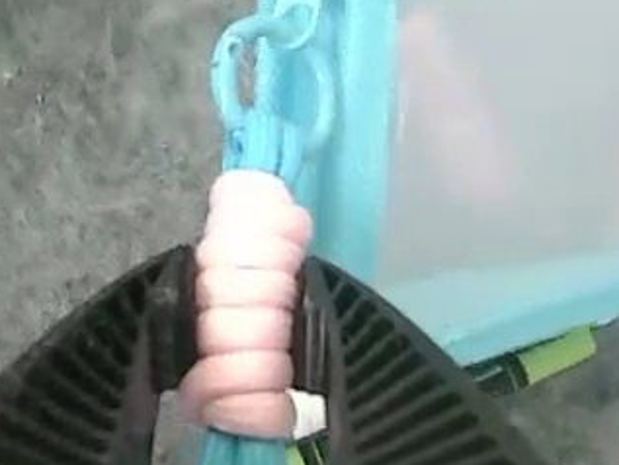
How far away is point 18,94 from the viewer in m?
0.25

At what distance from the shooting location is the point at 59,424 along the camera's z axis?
0.318ft

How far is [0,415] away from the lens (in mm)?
96

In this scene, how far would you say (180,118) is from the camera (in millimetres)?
260

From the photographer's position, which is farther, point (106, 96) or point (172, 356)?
point (106, 96)

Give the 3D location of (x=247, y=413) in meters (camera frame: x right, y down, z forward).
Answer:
(-0.009, 0.025, 0.126)

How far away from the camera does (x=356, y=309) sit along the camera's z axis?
12.1 centimetres

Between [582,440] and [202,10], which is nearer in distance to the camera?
[202,10]

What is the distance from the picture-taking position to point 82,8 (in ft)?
0.82

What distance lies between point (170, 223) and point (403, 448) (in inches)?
6.94

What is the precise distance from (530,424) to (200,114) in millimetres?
147

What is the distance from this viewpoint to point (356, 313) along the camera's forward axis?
0.12m

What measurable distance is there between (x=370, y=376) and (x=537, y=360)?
0.19 metres

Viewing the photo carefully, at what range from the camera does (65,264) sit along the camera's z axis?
26.1 cm

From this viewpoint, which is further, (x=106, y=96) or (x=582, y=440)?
(x=582, y=440)

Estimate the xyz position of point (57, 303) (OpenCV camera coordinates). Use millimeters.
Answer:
(-74, 21, 262)

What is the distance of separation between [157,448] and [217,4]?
0.14 m

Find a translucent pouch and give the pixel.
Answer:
[578,28]
